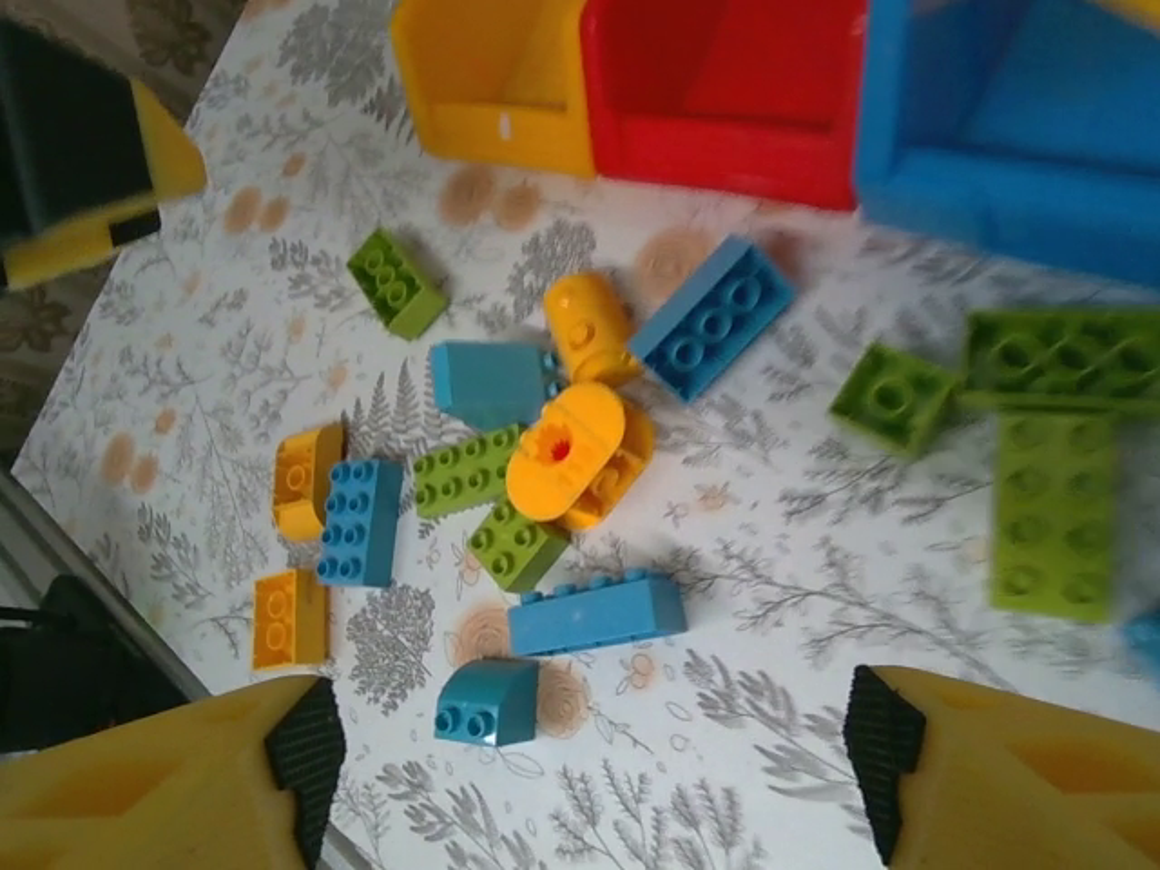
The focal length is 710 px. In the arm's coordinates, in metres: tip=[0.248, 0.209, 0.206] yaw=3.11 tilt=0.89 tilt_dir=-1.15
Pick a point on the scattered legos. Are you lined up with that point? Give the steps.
Scattered legos: pixel (564, 454)
Where the gripper would land if lowered straight down: (839, 687)
Error right in the picture ~ -0.094 m
Error up in the picture ~ 0.093 m
Picture right, in the arm's axes = (cos(yaw), sin(yaw)) = (cos(3.11), sin(3.11)) = (-1.000, 0.032)
Picture up, in the arm's axes = (-sin(yaw), cos(yaw)) = (-0.032, -1.000)
Move = error right * picture right + error up * picture up = -0.094 * (-1.000, 0.032) + 0.093 * (-0.032, -1.000) = (0.091, -0.096) m
Goal = tip + move = (0.248, 0.209) + (0.091, -0.096) = (0.339, 0.113) m
Distance to move = sqrt(0.091**2 + (-0.096)**2) = 0.132 m
Lined up (within 0.02 m)? 0.132 >= 0.02, so no
